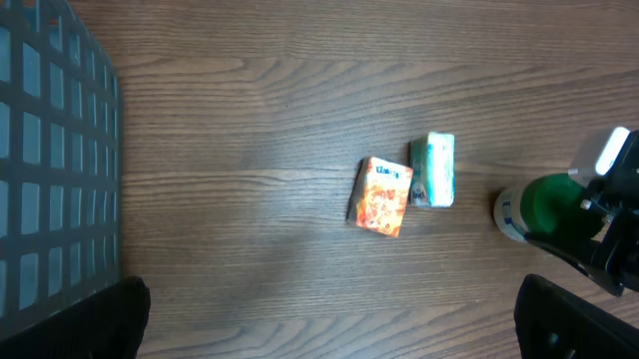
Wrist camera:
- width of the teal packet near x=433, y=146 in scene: 39 mm
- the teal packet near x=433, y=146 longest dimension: 74 mm
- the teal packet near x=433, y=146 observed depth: 324 mm
